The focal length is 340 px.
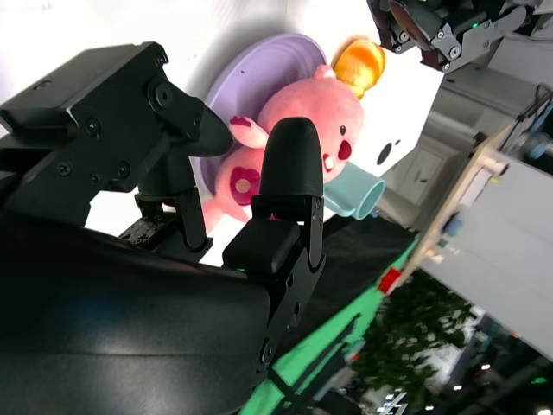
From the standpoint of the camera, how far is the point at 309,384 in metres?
1.39

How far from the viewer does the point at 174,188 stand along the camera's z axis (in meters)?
0.12

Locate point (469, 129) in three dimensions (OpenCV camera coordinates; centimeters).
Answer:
(114.8, -48.7, 203.5)

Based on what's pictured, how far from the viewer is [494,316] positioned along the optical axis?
244.5cm

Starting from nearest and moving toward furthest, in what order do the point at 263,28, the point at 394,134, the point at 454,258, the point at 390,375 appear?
the point at 263,28, the point at 394,134, the point at 454,258, the point at 390,375

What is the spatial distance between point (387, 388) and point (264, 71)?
4954mm

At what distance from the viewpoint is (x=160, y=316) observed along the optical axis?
63 millimetres

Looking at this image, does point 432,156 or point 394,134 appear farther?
point 432,156

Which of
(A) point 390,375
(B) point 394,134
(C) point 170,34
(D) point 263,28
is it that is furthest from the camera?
(A) point 390,375

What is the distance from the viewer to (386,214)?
1284 millimetres

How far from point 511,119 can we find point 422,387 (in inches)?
141.31

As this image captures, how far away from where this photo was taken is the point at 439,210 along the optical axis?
2.13 m

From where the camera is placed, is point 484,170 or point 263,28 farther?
point 484,170

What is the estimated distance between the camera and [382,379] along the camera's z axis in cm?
426.2

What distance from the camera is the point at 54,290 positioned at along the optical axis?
5.2 cm

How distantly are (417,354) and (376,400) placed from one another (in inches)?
32.17

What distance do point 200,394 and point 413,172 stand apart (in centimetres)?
229.1

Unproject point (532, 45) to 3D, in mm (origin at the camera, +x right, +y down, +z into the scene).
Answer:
(1601, -1040, 2125)

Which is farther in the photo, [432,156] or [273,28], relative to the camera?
[432,156]

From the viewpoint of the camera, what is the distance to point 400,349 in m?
4.42

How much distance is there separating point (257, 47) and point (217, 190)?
135 mm

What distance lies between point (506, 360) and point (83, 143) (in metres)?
5.90

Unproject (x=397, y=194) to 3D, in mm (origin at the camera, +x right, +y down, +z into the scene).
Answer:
(797, -102, 2300)
